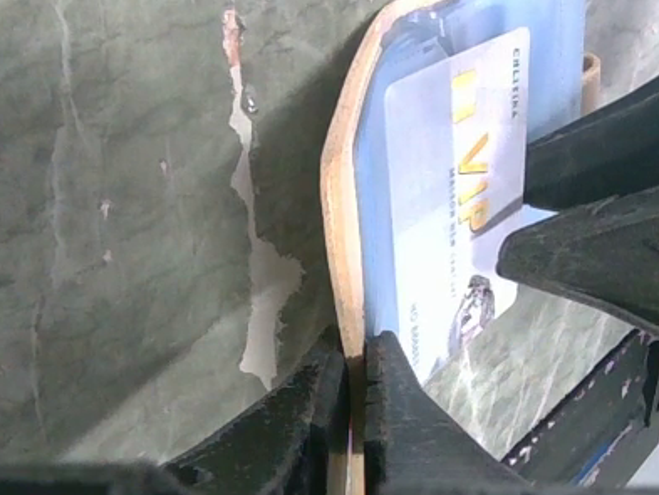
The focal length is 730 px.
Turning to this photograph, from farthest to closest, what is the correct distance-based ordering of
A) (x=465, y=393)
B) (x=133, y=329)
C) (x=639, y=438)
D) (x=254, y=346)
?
(x=639, y=438), (x=465, y=393), (x=254, y=346), (x=133, y=329)

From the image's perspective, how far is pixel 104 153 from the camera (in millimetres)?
129

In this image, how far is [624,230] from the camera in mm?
163

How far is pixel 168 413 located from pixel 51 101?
70mm

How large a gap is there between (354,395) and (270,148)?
57mm

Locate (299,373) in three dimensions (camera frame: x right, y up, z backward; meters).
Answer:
(-0.005, -0.020, -0.118)

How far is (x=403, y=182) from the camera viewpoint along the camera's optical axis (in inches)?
6.47

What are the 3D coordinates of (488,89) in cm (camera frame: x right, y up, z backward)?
(4.0, 3.9, -17.9)

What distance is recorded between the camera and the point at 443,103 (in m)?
0.168

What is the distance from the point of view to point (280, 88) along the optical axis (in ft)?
0.501

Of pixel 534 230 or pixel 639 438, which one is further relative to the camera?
pixel 639 438

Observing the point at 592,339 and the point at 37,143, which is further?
the point at 592,339

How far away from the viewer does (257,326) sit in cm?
16.9

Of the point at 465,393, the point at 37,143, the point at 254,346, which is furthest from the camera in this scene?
the point at 465,393

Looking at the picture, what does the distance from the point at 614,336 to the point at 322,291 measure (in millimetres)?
232

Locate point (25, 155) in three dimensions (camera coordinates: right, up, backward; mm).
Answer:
(-48, 15, -119)

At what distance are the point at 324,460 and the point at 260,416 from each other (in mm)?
12

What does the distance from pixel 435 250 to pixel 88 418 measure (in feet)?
0.287

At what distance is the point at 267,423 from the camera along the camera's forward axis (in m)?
0.096

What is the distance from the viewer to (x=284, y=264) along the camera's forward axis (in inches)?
6.65

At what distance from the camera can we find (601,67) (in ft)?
0.849

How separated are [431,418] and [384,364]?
24mm
